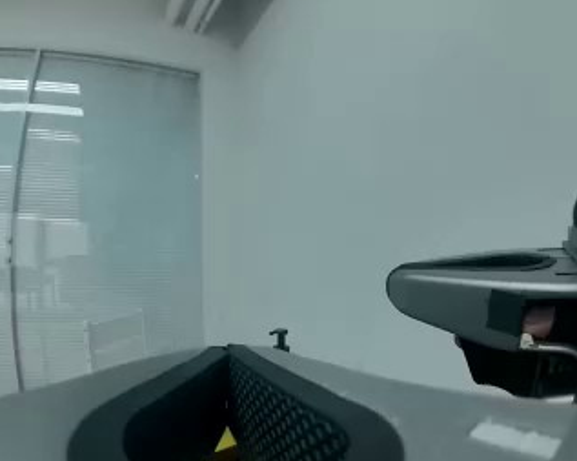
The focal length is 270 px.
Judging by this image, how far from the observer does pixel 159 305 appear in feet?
4.798

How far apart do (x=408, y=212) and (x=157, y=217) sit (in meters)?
1.307

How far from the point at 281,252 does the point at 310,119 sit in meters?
0.644

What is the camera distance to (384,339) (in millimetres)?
878

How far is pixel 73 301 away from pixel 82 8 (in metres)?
1.939

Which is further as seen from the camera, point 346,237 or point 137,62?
point 137,62

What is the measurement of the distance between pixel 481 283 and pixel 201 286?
65.52 inches

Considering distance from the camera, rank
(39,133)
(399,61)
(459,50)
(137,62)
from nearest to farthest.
(459,50), (399,61), (39,133), (137,62)

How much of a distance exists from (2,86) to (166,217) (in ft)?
4.332

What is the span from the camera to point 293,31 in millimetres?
1290

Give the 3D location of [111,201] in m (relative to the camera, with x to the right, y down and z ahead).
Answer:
(-0.988, -0.154, 1.335)

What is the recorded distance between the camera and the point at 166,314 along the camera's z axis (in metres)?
1.482

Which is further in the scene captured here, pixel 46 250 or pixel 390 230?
pixel 46 250

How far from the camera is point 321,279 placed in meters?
1.139

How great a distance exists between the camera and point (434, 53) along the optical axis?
2.405 ft

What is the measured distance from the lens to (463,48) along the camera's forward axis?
2.160ft

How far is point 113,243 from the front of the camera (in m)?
1.331

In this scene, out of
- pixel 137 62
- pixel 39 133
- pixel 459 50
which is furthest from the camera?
pixel 137 62

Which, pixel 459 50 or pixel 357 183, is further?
pixel 357 183

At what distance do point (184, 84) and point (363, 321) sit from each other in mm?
1765

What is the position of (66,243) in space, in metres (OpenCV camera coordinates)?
(-1.174, 0.092, 1.175)

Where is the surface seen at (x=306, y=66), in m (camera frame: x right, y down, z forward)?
(0.114, -0.791, 1.218)

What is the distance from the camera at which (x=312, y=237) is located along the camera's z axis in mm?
1189
